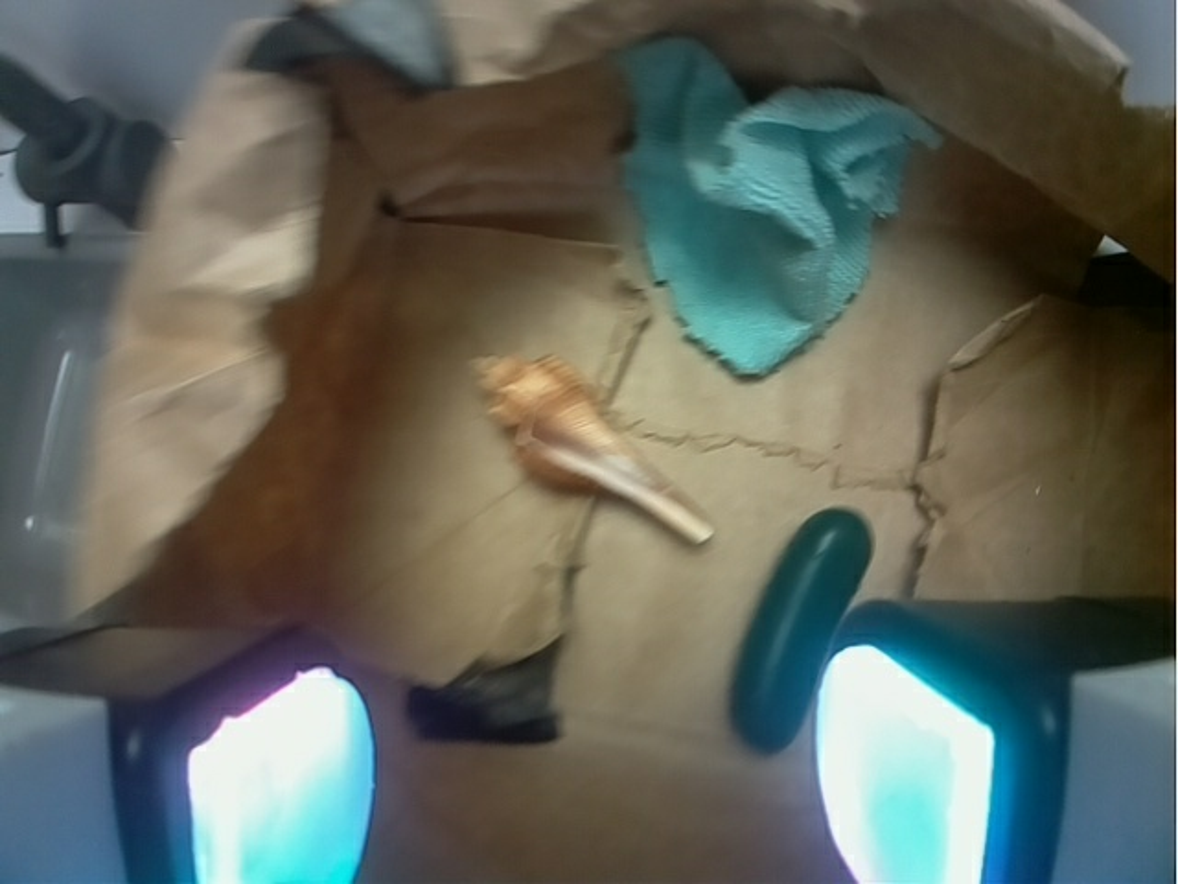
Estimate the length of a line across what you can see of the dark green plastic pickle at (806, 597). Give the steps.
Actual span ≈ 7.5 cm
Endpoints: (746, 744), (843, 509)
Span in pixels = √((843 - 746)² + (744 - 509)²) = 254 px
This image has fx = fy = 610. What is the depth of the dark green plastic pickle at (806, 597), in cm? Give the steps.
Depth = focal length × actual span / span in pixels = 610 × 7.5 / 254 = 18.0 cm
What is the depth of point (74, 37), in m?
0.207
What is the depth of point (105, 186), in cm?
23.3
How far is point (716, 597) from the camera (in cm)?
19.2
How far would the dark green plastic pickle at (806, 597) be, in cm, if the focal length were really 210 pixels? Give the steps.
Depth = focal length × actual span / span in pixels = 210 × 7.5 / 254 = 6.2 cm
